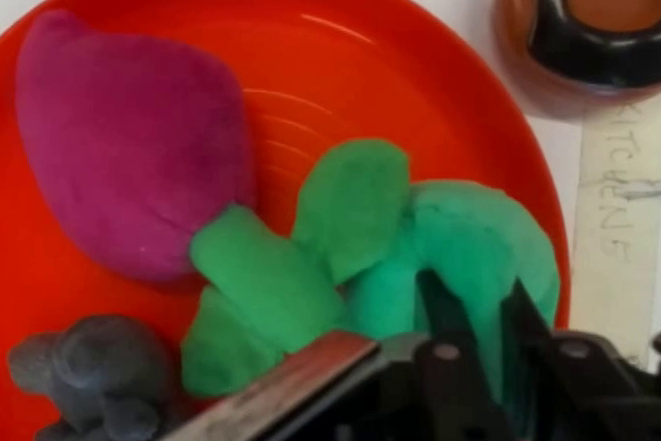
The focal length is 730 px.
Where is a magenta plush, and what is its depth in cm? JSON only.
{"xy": [131, 105], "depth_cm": 17.5}
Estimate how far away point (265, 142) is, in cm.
21.8
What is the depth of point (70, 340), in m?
0.18
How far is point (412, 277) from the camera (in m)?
0.17
